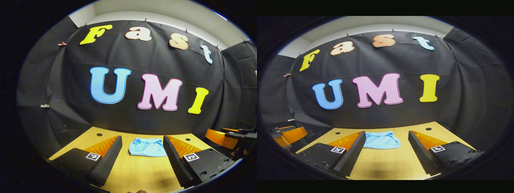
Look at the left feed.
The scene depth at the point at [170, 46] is 0.591 metres.
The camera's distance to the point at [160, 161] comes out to 0.354 metres.
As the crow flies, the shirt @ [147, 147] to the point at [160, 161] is 0.171 metres.
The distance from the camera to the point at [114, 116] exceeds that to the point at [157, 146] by 0.187 metres.
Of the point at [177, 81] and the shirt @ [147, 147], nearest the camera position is the shirt @ [147, 147].
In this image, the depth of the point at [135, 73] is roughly 0.636 metres.
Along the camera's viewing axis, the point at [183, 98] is 0.635 metres out.
